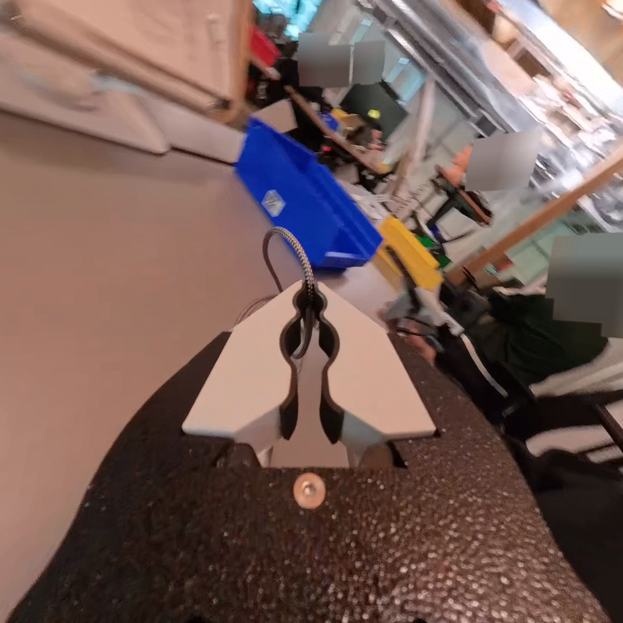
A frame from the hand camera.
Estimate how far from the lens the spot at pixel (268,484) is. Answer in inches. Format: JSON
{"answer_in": 2.0}
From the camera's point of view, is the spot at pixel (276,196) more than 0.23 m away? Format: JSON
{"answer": true}
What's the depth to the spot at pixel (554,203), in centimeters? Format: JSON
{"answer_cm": 313.2}
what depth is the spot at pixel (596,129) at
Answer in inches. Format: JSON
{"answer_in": 130.1}
